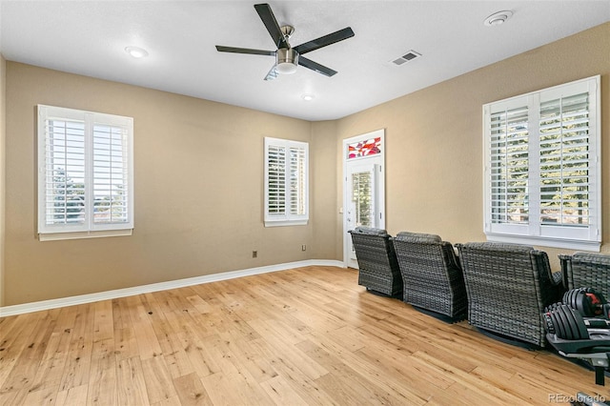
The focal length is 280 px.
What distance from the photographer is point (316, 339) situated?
2.74 meters

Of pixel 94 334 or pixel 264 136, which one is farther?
pixel 264 136

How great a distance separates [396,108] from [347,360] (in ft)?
13.0

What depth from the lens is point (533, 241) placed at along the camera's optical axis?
3.20 m

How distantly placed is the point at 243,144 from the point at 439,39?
345cm

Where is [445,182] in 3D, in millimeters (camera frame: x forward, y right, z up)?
(4066, 2042, 298)

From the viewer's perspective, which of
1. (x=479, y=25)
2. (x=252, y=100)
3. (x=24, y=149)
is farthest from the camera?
(x=252, y=100)

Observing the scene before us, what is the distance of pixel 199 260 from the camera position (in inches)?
185

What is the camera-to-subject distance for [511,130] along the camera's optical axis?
3373 mm

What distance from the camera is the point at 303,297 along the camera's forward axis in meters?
3.94

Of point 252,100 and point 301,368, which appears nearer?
point 301,368

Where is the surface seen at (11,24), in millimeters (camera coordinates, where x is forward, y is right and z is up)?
(2707, -2834, 1728)

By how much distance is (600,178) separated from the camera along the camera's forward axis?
2.73m

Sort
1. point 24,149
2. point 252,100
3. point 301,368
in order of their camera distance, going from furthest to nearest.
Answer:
point 252,100 → point 24,149 → point 301,368

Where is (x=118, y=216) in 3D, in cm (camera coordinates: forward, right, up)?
(402, -267, -20)

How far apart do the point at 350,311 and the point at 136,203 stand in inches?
134

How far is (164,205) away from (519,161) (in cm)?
489

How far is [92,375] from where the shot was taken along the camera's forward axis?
2193mm

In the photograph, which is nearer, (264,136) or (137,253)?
(137,253)

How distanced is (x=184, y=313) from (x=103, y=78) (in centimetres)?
339

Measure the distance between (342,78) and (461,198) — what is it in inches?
92.9

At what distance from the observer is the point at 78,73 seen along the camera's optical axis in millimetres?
3756

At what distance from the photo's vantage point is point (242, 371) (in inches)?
88.0
